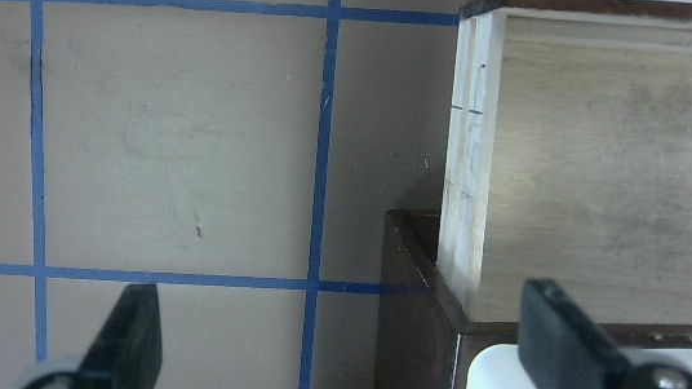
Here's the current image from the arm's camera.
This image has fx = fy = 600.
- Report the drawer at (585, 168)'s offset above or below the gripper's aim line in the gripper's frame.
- 2.7 cm down.
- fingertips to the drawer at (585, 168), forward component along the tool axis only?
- 23.4 cm.
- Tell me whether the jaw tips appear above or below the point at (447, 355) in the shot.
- Above.
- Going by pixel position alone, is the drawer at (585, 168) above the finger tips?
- Yes.
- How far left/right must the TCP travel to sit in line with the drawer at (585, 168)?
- 17.0 cm to the right.
